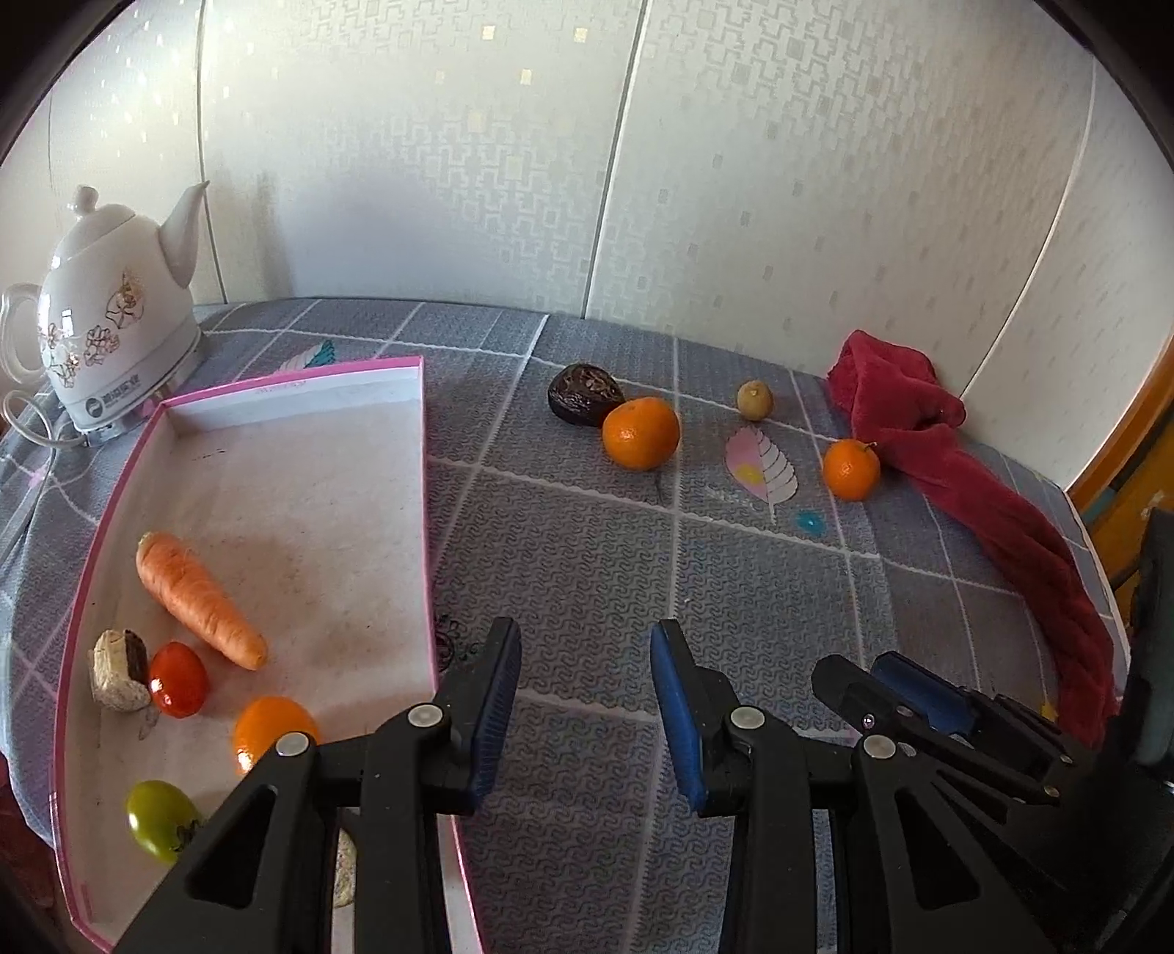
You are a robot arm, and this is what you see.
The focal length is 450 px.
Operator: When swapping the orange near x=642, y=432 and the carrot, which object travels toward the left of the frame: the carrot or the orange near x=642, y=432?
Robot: The orange
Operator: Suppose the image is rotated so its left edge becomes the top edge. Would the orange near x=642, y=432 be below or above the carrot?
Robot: Below
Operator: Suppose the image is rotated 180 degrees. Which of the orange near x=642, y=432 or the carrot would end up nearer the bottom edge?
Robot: The orange
